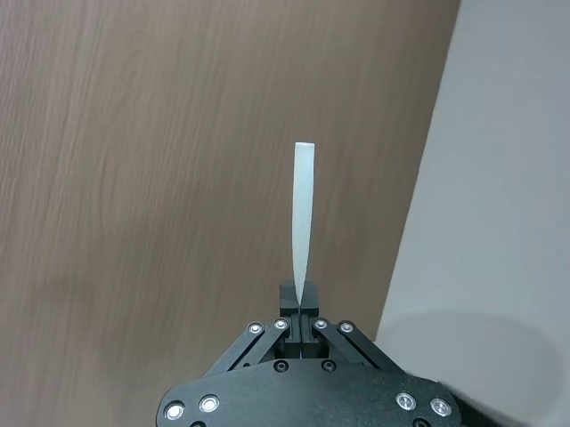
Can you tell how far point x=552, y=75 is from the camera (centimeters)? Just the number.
62.3
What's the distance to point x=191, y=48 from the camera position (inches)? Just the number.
13.3
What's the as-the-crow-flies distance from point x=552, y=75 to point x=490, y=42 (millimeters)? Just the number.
141
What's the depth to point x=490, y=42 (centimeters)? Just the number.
70.0
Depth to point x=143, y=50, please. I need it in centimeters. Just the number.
30.8
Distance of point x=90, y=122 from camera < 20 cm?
No.
